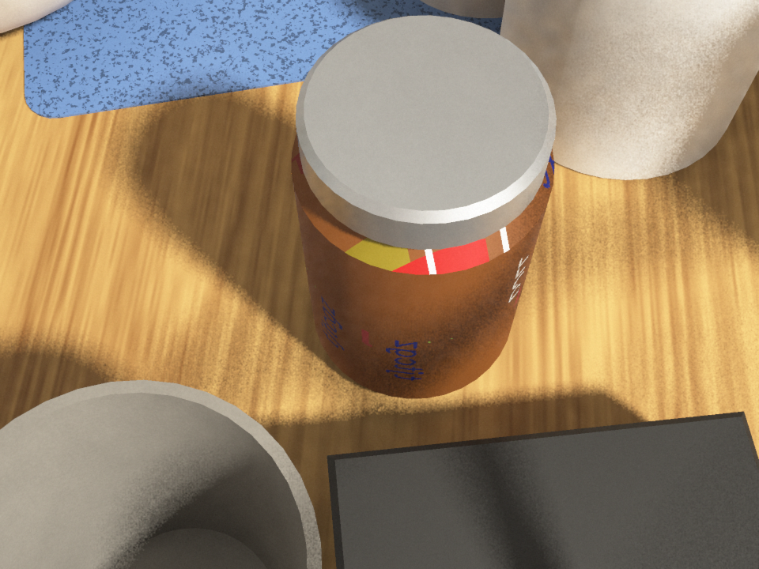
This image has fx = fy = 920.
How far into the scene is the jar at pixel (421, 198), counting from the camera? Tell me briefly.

I'd estimate 20 cm.

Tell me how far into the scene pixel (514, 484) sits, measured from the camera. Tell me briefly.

Estimated at 23 cm.

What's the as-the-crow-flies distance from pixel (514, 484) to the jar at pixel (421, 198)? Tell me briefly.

I'd say 8 cm.

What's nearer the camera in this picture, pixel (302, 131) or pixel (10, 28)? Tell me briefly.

Pixel (302, 131), by the look of it.

